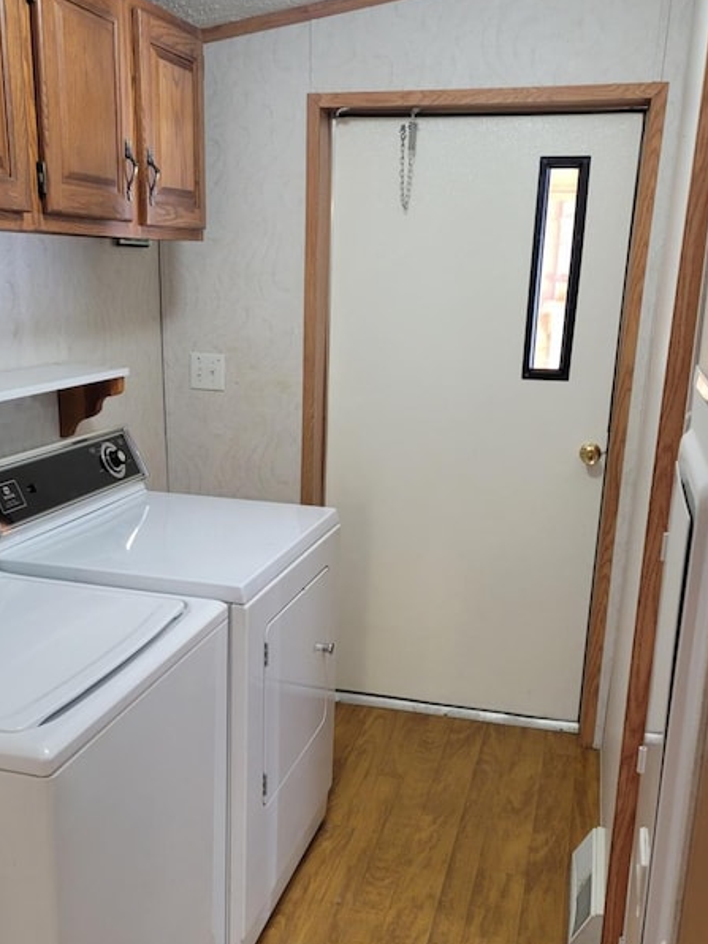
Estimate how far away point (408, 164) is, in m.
2.911
